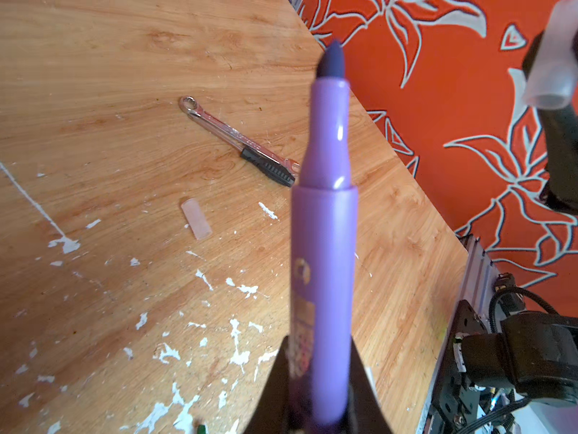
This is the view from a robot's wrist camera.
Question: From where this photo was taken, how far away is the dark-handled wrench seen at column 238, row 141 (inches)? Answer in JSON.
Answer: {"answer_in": 12.6}

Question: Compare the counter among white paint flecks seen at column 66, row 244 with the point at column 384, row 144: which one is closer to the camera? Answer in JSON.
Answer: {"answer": "counter among white paint flecks seen at column 66, row 244"}

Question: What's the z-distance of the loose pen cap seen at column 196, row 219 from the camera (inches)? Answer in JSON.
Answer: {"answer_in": 9.7}

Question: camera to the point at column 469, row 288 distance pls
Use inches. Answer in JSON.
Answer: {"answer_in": 17.7}

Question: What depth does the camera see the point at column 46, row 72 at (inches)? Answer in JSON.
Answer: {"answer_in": 9.7}

